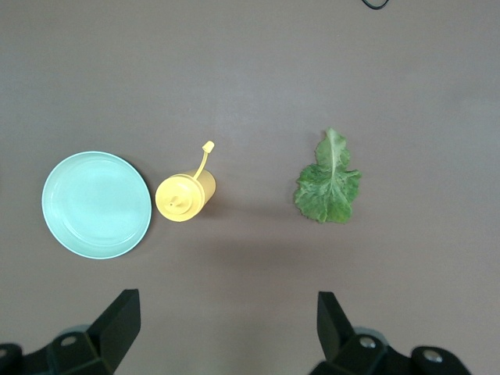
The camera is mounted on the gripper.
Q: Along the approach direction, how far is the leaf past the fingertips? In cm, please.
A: 38.8
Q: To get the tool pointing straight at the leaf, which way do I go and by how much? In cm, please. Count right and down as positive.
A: [14.8, -0.4]
